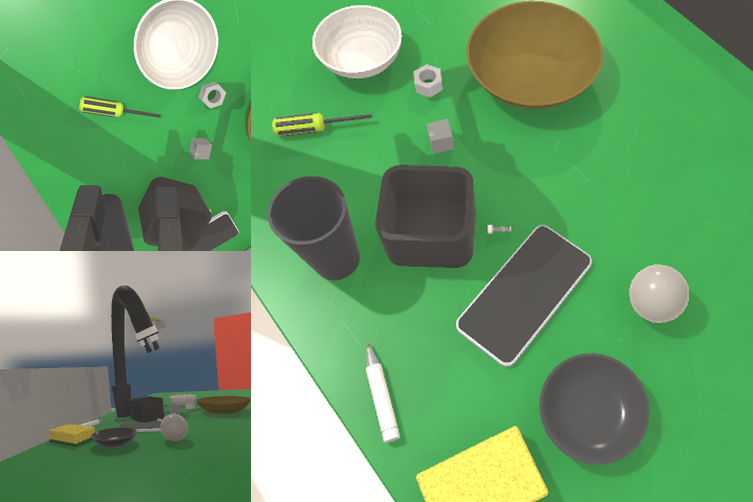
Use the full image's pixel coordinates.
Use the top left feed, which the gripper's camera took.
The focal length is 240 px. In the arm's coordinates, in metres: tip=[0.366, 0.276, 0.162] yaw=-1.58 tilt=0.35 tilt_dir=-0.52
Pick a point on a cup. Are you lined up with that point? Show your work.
Cup: pixel (114, 229)
Spot straight below the gripper: (114, 93)
Offset right in the image ≈ -0.008 m
Offset up in the image ≈ -0.161 m
Image right, in the arm's axes = (cos(yaw), sin(yaw)) = (cos(-1.58), sin(-1.58)) = (-0.009, -1.000)
Image up, in the arm's axes = (-sin(yaw), cos(yaw)) = (1.000, -0.009)
Move = offset right * image right + offset up * image up = -0.008 * (-0.009, -1.000) + (-0.161) * (1.000, -0.009) = (-0.161, 0.009) m
Goal = tip + move = (0.366, 0.276) + (-0.161, 0.009) = (0.205, 0.285) m
Length of the move = sqrt((-0.161)^2 + 0.009^2) = 0.161 m
Lined up (within 0.02 m)? 0.161 >= 0.02, so no
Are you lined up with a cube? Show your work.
Cube: pixel (200, 148)
Spot straight below the gripper: (114, 93)
Offset right in the image ≈ 0.126 m
Offset up in the image ≈ -0.081 m
Image right, in the arm's axes = (cos(yaw), sin(yaw)) = (cos(-1.58), sin(-1.58)) = (-0.009, -1.000)
Image up, in the arm's axes = (-sin(yaw), cos(yaw)) = (1.000, -0.009)
Move = offset right * image right + offset up * image up = 0.126 * (-0.009, -1.000) + (-0.081) * (1.000, -0.009) = (-0.082, -0.125) m
Goal = tip + move = (0.366, 0.276) + (-0.082, -0.125) = (0.284, 0.151) m
Length of the move = sqrt((-0.082)^2 + (-0.125)^2) = 0.149 m
Lined up (within 0.02 m)? 0.149 >= 0.02, so no
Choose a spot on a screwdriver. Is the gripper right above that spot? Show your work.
Screwdriver: pixel (107, 107)
Spot straight below the gripper: (114, 93)
Offset right in the image ≈ -0.011 m
Offset up in the image ≈ -0.014 m
Image right, in the arm's axes = (cos(yaw), sin(yaw)) = (cos(-1.58), sin(-1.58)) = (-0.009, -1.000)
Image up, in the arm's axes = (-sin(yaw), cos(yaw)) = (1.000, -0.009)
Move = offset right * image right + offset up * image up = -0.011 * (-0.009, -1.000) + (-0.014) * (1.000, -0.009) = (-0.014, 0.011) m
Goal = tip + move = (0.366, 0.276) + (-0.014, 0.011) = (0.352, 0.287) m
Length of the move = sqrt((-0.014)^2 + 0.011^2) = 0.018 m
Lined up (within 0.02 m)? 0.018 < 0.02, so yes
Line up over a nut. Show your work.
Nut: pixel (217, 97)
Spot straight below the gripper: (114, 93)
Offset right in the image ≈ 0.151 m
Offset up in the image ≈ -0.006 m
Image right, in the arm's axes = (cos(yaw), sin(yaw)) = (cos(-1.58), sin(-1.58)) = (-0.009, -1.000)
Image up, in the arm's axes = (-sin(yaw), cos(yaw)) = (1.000, -0.009)
Move = offset right * image right + offset up * image up = 0.151 * (-0.009, -1.000) + (-0.006) * (1.000, -0.009) = (-0.007, -0.151) m
Goal = tip + move = (0.366, 0.276) + (-0.007, -0.151) = (0.359, 0.125) m
Length of the move = sqrt((-0.007)^2 + (-0.151)^2) = 0.151 m
Lined up before moving (within 0.02 m)? 0.151 >= 0.02, so no
